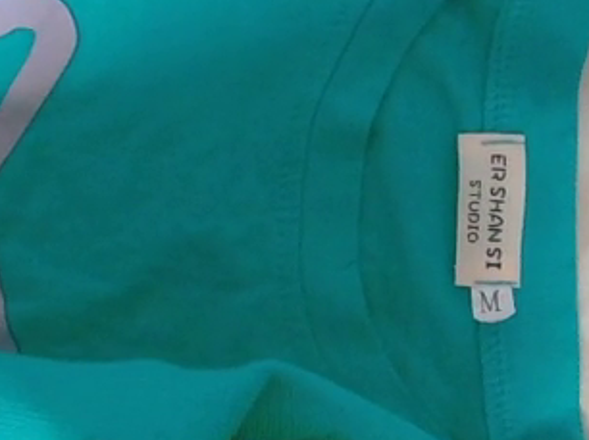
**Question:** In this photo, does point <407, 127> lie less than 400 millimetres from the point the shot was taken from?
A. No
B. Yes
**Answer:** B

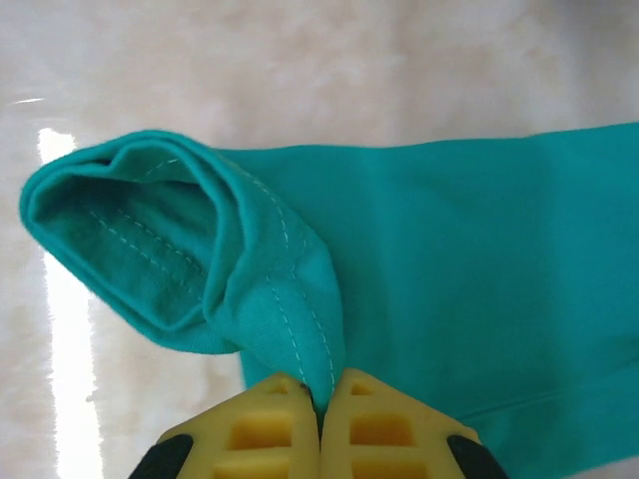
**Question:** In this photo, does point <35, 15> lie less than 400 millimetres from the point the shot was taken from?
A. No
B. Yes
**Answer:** B

